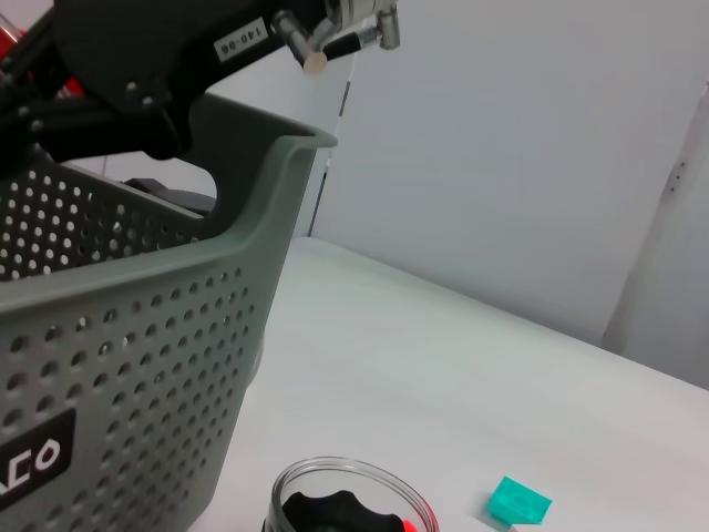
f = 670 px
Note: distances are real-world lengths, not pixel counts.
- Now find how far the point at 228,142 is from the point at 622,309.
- Roughly 61.9 centimeters
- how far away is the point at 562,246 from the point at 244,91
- Roughly 41.4 centimeters
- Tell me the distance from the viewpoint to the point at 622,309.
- Roughly 80.4 centimeters
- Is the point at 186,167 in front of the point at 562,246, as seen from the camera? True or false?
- True
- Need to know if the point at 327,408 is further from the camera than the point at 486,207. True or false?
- False
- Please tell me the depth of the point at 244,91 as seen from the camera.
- Roughly 65.1 centimeters
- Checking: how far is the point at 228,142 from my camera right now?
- Roughly 33.0 centimeters
